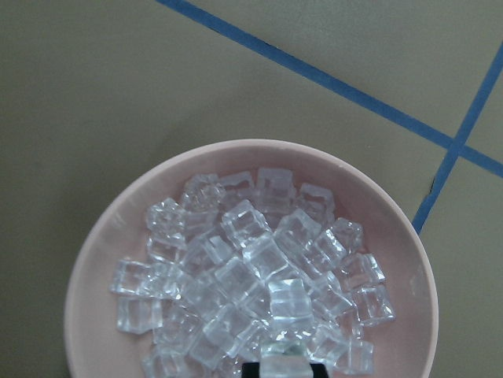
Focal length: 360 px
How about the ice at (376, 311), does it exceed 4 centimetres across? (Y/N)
N
